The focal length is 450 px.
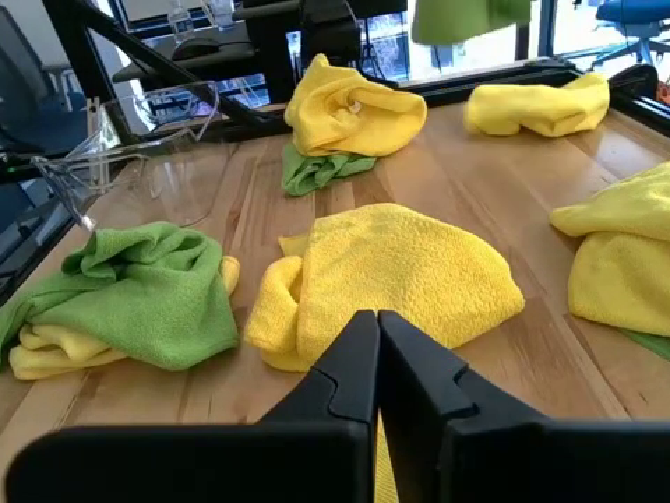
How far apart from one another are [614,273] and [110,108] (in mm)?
691

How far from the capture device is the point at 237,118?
734 mm

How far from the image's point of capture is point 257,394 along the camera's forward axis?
0.998 feet

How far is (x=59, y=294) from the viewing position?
1.193ft

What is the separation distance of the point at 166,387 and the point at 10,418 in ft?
0.378

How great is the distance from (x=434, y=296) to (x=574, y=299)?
107 mm

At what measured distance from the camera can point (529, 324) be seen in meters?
0.314

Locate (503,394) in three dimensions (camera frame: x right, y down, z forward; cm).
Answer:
(2.5, 2.1, 6.6)

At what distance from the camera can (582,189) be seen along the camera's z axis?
1.470 feet

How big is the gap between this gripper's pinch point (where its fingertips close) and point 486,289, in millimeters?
206

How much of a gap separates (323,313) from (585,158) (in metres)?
0.382

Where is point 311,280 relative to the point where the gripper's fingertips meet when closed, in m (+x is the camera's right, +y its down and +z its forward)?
(-0.028, 0.001, 0.212)

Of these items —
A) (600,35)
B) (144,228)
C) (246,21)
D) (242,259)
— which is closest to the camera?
(144,228)

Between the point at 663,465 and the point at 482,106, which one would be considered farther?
the point at 482,106

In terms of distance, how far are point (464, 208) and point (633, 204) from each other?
0.558 feet

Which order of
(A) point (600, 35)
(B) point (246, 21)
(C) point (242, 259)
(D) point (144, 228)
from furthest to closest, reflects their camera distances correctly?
(A) point (600, 35), (B) point (246, 21), (C) point (242, 259), (D) point (144, 228)

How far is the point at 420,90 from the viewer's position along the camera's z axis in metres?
0.758

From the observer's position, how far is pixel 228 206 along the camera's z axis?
1.806ft

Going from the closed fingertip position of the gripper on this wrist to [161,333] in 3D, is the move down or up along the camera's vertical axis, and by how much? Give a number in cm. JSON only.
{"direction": "down", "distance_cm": 3.8}

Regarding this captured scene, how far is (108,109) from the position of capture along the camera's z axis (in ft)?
2.238

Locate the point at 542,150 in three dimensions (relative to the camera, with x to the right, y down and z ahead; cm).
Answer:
(24.6, -12.0, 53.4)

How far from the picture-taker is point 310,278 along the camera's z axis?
0.323 meters

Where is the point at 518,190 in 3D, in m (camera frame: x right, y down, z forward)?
(0.191, -0.063, 0.467)

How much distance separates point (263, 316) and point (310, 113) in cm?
31.2

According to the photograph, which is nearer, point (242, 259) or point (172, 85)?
point (242, 259)

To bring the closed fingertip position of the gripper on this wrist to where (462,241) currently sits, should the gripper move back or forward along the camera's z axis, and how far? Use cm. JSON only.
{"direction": "forward", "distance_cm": 19.6}
